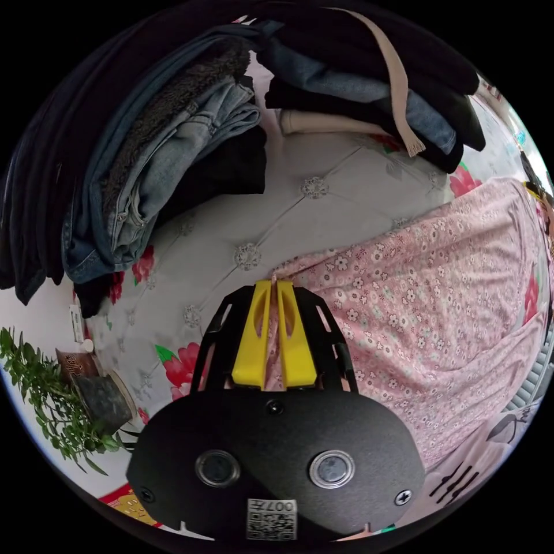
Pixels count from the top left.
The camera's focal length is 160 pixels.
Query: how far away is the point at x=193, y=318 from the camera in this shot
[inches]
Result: 8.8in
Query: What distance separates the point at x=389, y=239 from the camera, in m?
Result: 0.166m
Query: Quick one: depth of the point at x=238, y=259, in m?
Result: 0.211m
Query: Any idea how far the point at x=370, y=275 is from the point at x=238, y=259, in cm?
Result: 16.9cm
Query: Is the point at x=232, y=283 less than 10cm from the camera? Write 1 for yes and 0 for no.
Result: 0
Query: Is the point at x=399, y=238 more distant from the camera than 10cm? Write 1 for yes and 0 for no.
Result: 1
